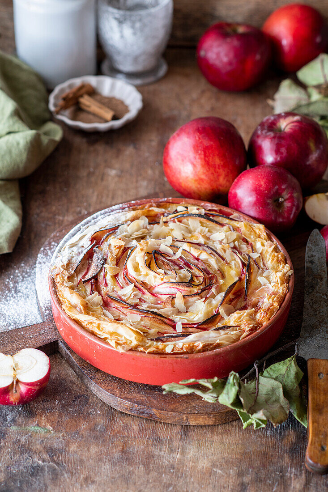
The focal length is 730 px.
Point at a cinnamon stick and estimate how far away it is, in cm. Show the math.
Location: (74, 96)
Edges: (54, 109), (91, 84)
Size in the image = √((91 - 54)² + (109 - 84)²) = 45 px
Real size ≈ 6.0 cm
Distance from the camera = focal length × real size / size in the image = 730 × 6.0 / 45 = 97.3 cm
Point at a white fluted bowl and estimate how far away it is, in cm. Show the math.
Location: (104, 90)
Edges: (48, 102), (141, 101)
Size in the image = √((141 - 48)² + (102 - 101)²) = 93 px
Real size ≈ 13.0 cm
Distance from the camera = focal length × real size / size in the image = 730 × 13.0 / 93 = 102.0 cm
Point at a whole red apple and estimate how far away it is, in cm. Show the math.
Location: (204, 159)
Edges: (179, 192), (230, 123)
Size in the image = √((230 - 179)² + (192 - 123)²) = 86 px
Real size ≈ 9.5 cm
Distance from the camera = focal length × real size / size in the image = 730 × 9.5 / 86 = 80.6 cm
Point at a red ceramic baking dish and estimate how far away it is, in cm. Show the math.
Location: (169, 362)
Edges: (57, 326), (277, 338)
Size in the image = √((277 - 57)² + (338 - 326)²) = 220 px
Real size ≈ 19.3 cm
Distance from the camera = focal length × real size / size in the image = 730 × 19.3 / 220 = 64.0 cm
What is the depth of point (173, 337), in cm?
63.5
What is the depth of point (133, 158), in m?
0.955
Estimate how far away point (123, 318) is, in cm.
65.0
